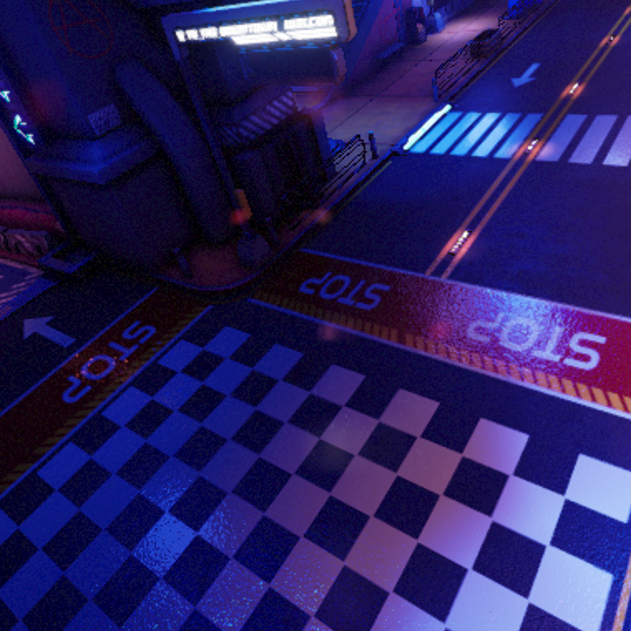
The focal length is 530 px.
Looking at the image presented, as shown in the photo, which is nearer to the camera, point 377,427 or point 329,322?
point 377,427

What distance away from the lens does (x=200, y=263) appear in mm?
17377

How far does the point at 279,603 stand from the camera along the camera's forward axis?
9101 mm

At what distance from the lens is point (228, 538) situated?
1016cm

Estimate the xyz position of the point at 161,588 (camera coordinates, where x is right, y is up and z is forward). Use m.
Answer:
(-2.65, -4.68, 9.79)

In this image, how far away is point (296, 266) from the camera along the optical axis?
16.2 meters

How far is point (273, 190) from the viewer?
57.5 feet

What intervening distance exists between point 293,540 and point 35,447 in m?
7.15

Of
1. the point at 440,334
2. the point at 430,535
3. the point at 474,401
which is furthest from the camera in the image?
the point at 440,334

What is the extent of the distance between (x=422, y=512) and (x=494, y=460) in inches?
64.4

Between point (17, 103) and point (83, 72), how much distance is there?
306 centimetres

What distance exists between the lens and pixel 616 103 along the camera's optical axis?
19.2m

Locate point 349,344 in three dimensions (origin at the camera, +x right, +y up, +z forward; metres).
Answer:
(0.85, -0.65, 13.14)

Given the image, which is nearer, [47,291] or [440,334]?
[440,334]

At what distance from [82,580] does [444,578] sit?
6500 mm

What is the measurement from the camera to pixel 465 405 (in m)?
11.0

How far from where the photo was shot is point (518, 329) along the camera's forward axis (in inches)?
478

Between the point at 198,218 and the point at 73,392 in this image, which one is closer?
the point at 73,392

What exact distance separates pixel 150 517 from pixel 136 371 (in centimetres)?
450

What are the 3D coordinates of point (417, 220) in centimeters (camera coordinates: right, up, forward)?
(325, 309, 1656)

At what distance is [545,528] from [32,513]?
10.1 m

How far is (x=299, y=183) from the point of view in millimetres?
17225

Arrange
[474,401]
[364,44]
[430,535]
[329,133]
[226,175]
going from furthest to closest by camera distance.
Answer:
[364,44] → [329,133] → [226,175] → [474,401] → [430,535]
